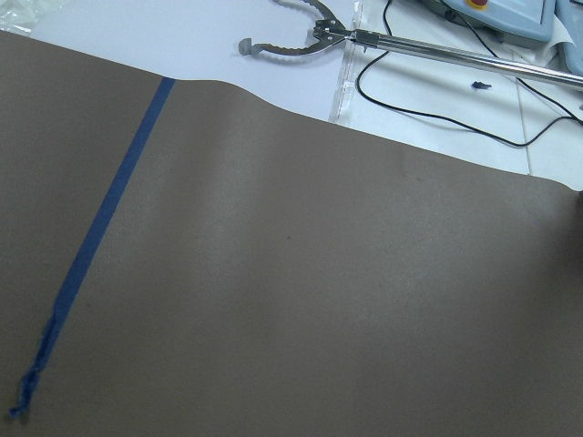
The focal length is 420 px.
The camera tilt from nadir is 32 deg.
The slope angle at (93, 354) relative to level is 0 deg.
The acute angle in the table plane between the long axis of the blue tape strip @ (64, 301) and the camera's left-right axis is 80 deg.
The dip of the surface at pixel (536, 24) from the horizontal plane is 7 deg.
